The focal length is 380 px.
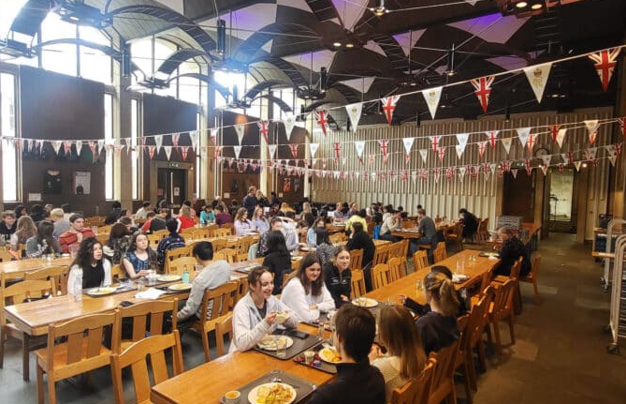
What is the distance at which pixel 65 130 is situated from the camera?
11764 mm

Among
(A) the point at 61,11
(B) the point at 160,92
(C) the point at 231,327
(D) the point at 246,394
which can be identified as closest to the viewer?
(D) the point at 246,394

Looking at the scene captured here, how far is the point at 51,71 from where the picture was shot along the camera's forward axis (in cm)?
1138

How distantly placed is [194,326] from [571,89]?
14.0 meters

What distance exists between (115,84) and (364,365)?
14.0 metres

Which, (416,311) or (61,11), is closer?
(416,311)

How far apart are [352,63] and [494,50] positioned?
5073 millimetres

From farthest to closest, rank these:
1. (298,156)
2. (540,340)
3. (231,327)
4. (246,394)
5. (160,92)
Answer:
1. (298,156)
2. (160,92)
3. (540,340)
4. (231,327)
5. (246,394)

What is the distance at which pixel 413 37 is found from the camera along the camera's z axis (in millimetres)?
10979

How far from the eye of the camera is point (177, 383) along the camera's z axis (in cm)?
215

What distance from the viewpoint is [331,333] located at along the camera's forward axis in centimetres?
296

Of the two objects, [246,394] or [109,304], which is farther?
[109,304]

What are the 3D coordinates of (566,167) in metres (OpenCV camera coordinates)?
(10.35, -1.41, 15.67)

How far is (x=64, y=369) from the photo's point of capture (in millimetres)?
2813

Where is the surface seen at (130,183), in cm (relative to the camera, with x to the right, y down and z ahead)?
(-650, -66, 1340)

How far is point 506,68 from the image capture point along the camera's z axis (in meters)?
12.5

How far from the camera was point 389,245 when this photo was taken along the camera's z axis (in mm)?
7475

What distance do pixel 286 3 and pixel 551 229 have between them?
15122 millimetres

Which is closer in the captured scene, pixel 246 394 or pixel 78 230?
pixel 246 394

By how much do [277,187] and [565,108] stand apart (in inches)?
507

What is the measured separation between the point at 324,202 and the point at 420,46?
11.5 metres

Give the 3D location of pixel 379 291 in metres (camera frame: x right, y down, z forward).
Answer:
(0.74, 1.00, 4.26)

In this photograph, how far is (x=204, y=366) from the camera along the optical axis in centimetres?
238
